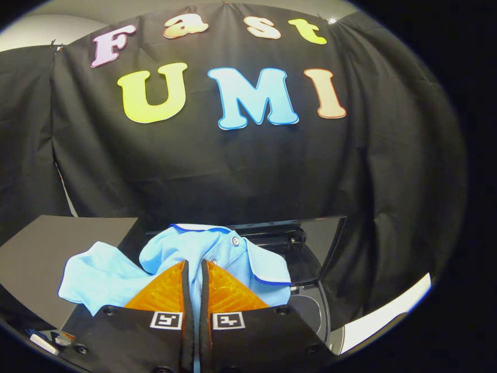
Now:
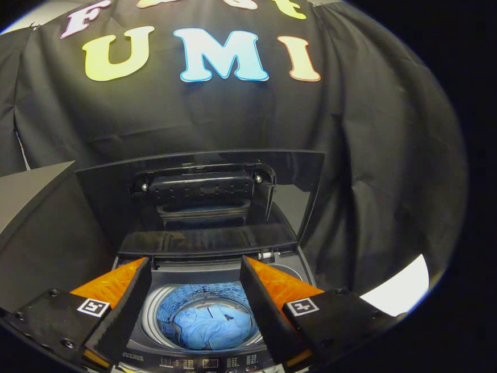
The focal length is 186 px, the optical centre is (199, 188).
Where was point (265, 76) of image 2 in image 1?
[295, 118]
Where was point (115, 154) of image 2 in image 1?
[157, 194]
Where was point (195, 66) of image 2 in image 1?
[232, 112]
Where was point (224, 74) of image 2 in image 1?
[258, 120]
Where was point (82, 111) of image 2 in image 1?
[123, 151]
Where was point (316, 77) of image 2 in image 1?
[342, 113]
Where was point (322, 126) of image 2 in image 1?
[348, 163]
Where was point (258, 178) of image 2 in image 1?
[292, 242]
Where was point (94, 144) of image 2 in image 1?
[136, 184]
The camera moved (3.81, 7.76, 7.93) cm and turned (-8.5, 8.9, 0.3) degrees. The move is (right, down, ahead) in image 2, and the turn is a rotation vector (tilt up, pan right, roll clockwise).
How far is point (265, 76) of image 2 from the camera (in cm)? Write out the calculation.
Same point in image 1: (295, 118)
Lens distortion: too large to triangulate
Depth by eye ≈ 56.7 cm
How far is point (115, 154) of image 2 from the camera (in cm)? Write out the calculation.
Same point in image 1: (157, 194)
Lens distortion: too large to triangulate
Depth by eye ≈ 74.0 cm
